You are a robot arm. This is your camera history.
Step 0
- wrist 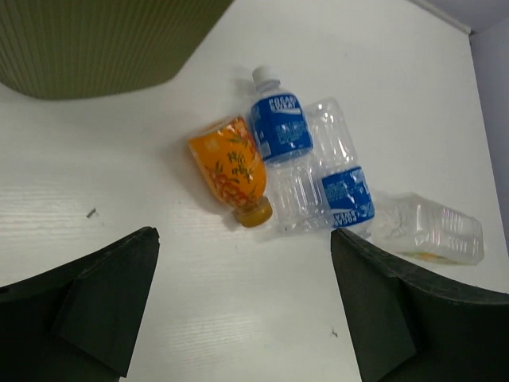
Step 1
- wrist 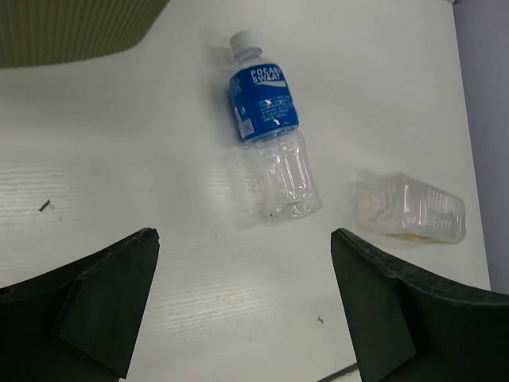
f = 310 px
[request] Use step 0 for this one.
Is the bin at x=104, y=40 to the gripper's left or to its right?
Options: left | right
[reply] left
